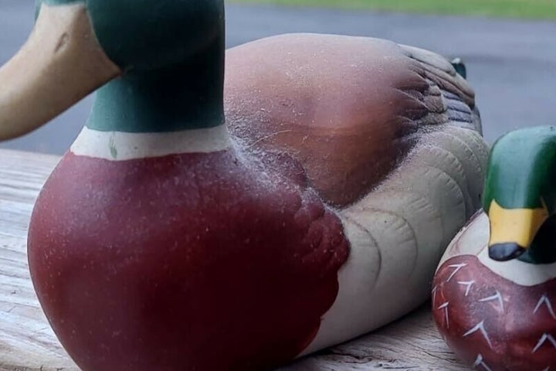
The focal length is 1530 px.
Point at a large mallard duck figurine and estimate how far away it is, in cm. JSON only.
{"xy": [215, 162], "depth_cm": 44.0}
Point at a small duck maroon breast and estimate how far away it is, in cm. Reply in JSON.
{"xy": [529, 324], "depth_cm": 42.8}
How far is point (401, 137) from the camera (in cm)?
49.4
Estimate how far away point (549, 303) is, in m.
0.428
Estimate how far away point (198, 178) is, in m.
0.434
